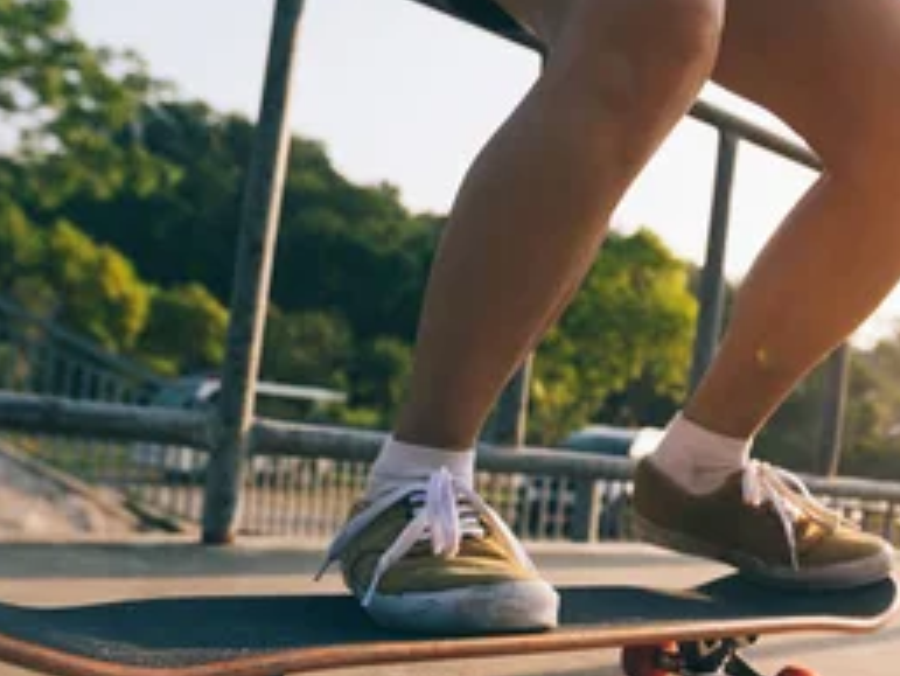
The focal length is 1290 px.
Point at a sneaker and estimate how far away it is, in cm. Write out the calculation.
Position in the image: (761, 530)
Opposite edges: (635, 495), (891, 565)
Apparent size = sqrt((891 - 635)**2 + (565 - 495)**2) = 265 px
True size ~ 23.1 cm
Depth = focal length * true size / apparent size = 1290 * 23.1 / 265 = 112.4 cm
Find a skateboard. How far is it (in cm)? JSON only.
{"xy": [316, 639], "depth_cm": 75.8}
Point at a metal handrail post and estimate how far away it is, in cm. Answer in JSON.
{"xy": [257, 246], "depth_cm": 172.7}
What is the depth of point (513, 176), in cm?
84.6
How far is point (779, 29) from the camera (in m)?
1.139
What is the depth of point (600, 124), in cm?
85.1
